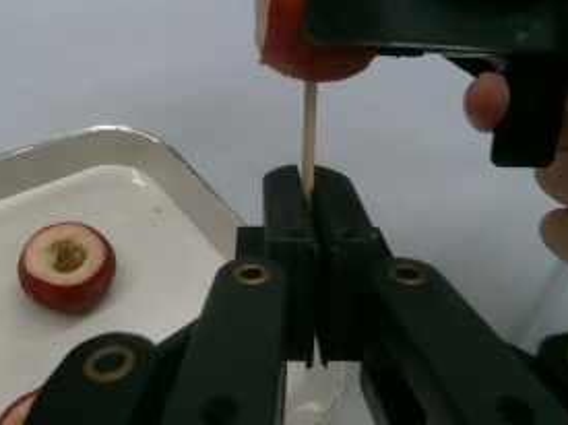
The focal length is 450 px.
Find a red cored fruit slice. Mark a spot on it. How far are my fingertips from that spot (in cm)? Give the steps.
Where the fingertips would meet: pixel (294, 207), depth ≈ 11.4 cm
Red cored fruit slice: pixel (69, 256), depth ≈ 15.9 cm
Forward = object depth − fingertip depth = 15.9 − 11.4 = 4.5 cm
Right of the fingertips ≈ -7.6 cm
Down from the fingertips ≈ 2.1 cm
Total distance = √(forward² + right² + down²) = √(4.5² + (-7.6)² + 2.1²) = 9.1 cm
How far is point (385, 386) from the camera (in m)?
0.067
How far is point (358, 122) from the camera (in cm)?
30.3
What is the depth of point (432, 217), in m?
0.256
